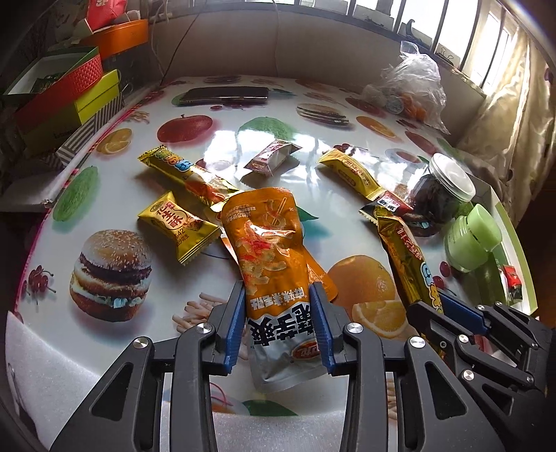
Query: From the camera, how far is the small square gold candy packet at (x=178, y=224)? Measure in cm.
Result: 14.5 cm
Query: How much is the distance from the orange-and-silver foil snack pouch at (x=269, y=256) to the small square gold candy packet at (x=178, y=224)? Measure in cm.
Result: 7.7 cm
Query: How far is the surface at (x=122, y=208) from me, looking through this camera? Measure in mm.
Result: 171 mm
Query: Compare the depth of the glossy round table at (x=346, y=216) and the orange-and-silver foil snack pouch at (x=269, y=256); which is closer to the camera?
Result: the orange-and-silver foil snack pouch
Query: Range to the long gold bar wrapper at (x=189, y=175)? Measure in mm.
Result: 174 mm
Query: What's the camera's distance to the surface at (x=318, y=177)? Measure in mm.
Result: 220 mm
